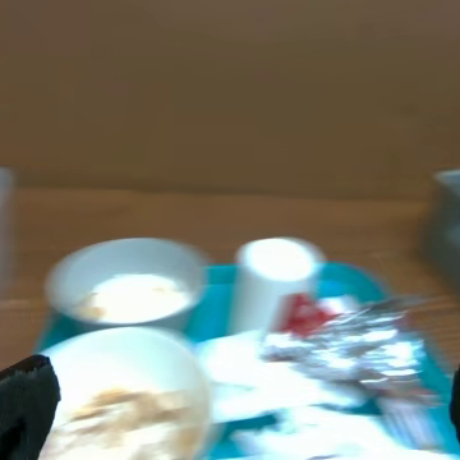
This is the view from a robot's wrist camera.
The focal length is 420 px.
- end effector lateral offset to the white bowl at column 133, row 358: left 8.4 centimetres
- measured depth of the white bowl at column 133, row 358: 28.6 centimetres
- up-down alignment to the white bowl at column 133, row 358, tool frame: down 13.3 centimetres
